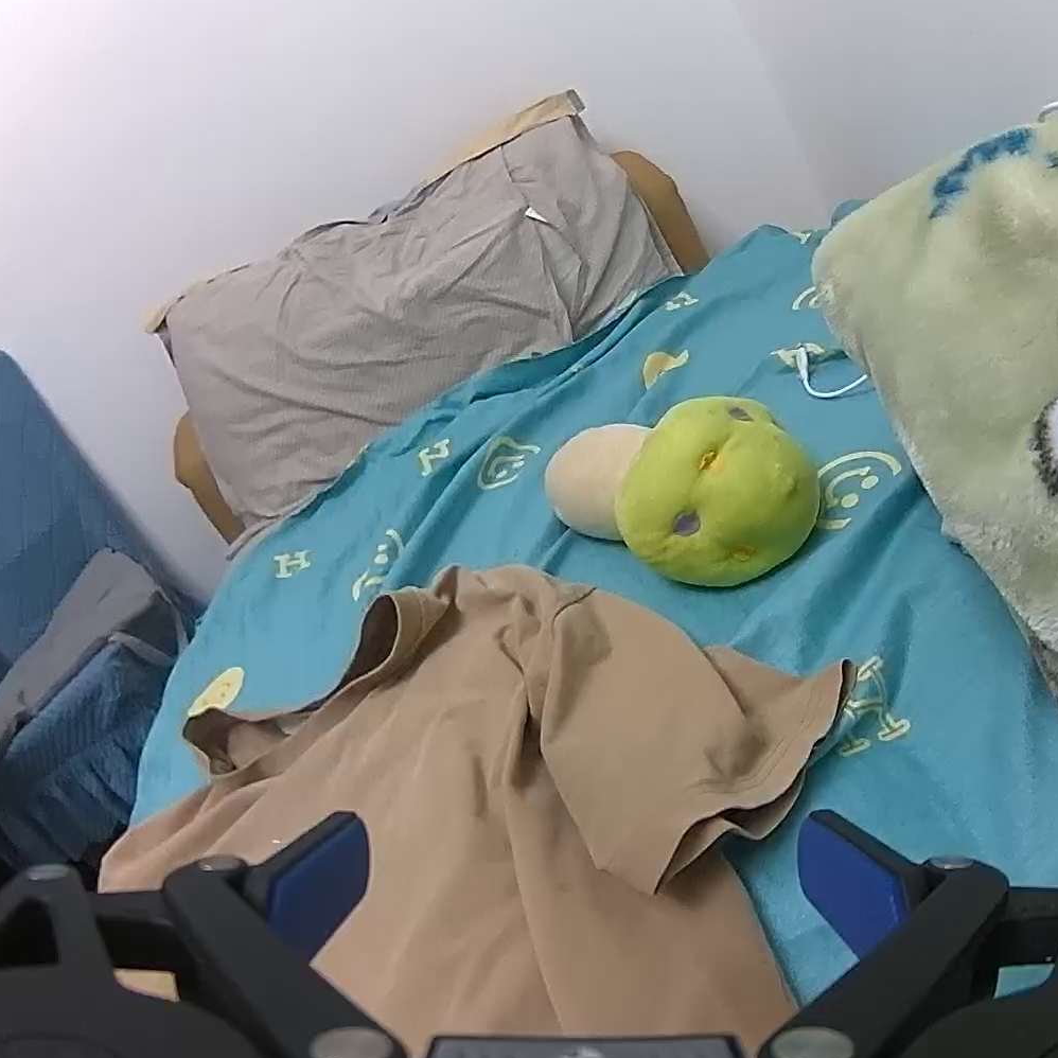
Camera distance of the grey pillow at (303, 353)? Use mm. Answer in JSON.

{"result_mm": 883}

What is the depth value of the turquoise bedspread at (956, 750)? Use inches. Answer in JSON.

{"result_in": 11.8}

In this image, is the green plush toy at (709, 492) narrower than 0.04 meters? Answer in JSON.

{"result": false}

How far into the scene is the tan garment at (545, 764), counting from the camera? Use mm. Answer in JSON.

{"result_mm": 375}

